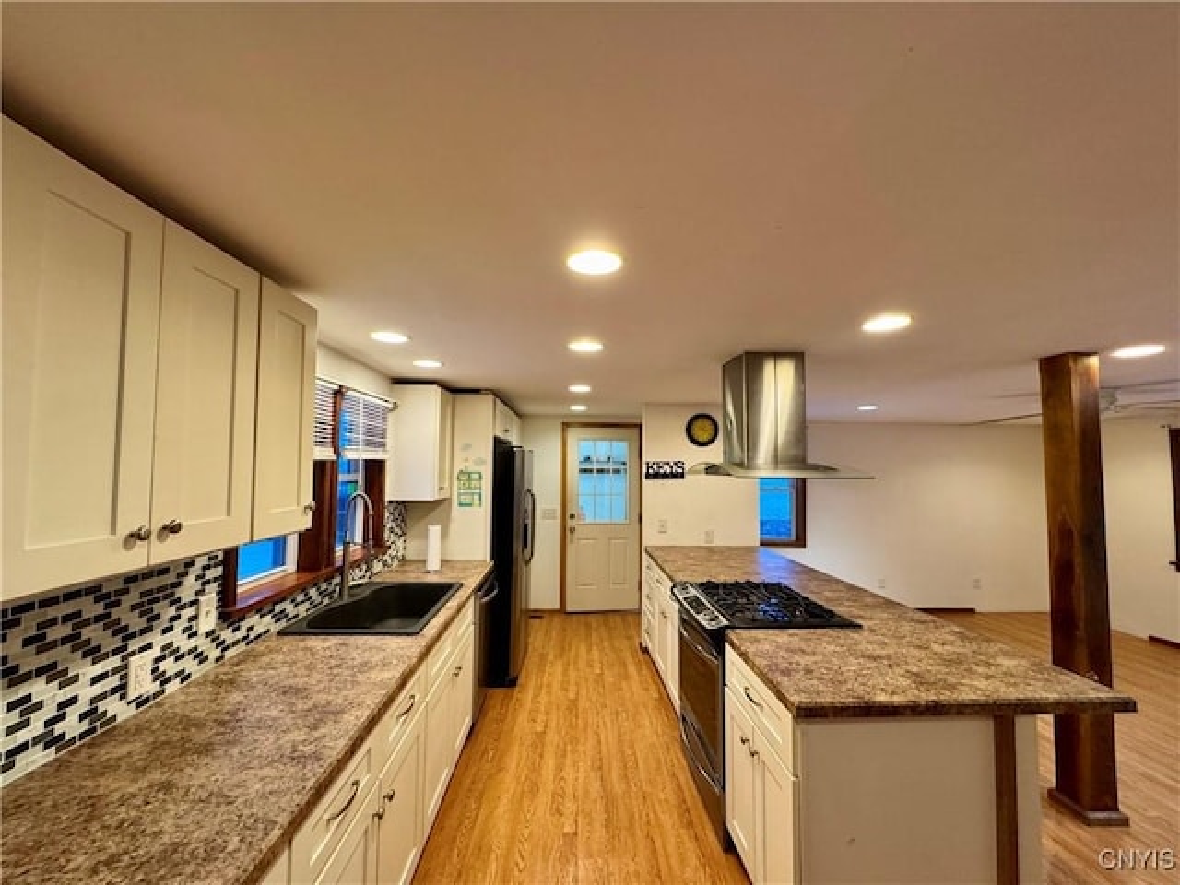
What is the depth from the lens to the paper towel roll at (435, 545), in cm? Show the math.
Edges: (434, 524), (433, 572)
Actual size parallel to the image plane ~ 30.9 cm
Apparent size = sqrt((434 - 433)**2 + (572 - 524)**2) = 48 px
Focal length ~ 500 px
Depth = focal length * actual size / apparent size = 500 * 30.9 / 48 = 321.9 cm
